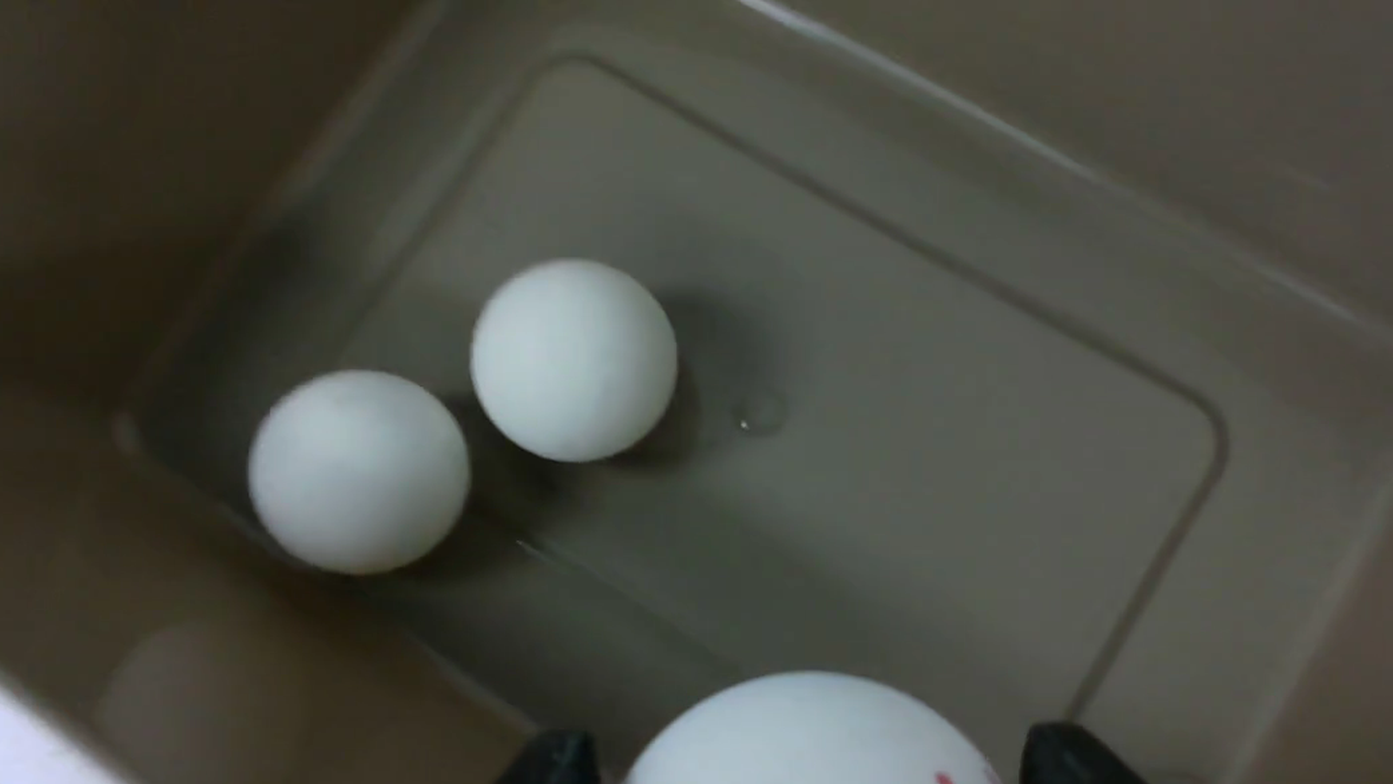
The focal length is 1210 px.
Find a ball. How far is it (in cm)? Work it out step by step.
Location: (571, 332)
Opposite edges: (471, 361), (675, 361)
Span in the image = 675 - 471 = 204 px
Actual span ~ 3.9 cm
Depth = focal length * actual span / span in the image = 1210 * 3.9 / 204 = 23.1 cm
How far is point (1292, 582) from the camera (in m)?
0.246
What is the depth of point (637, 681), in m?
0.248
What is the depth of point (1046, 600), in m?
0.248
